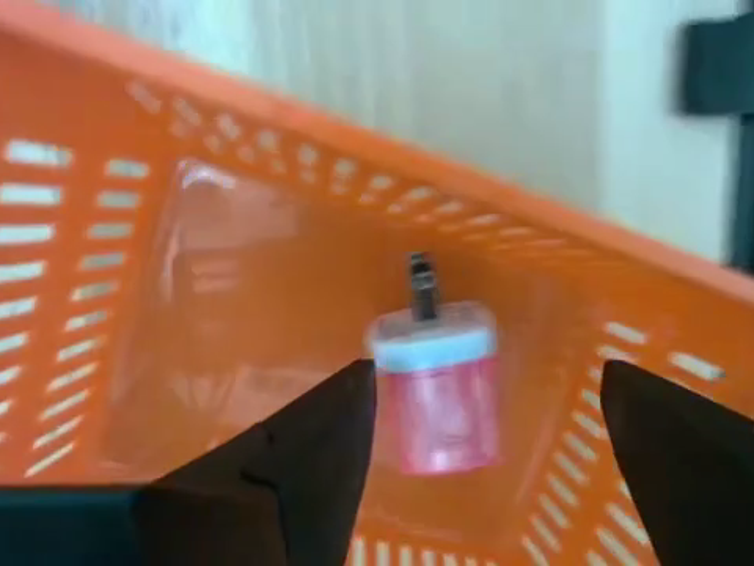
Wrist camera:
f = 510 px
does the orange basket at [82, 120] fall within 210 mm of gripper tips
yes
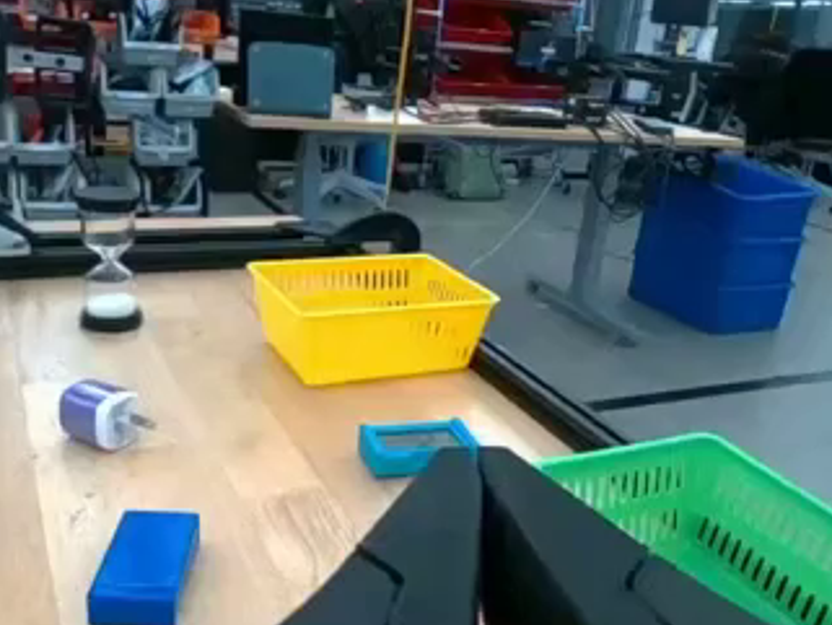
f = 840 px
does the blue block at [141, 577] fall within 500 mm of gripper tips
yes
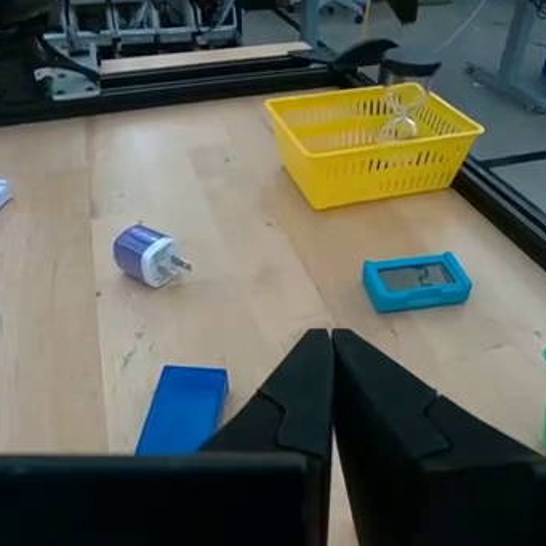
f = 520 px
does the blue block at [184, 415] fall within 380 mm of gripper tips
yes
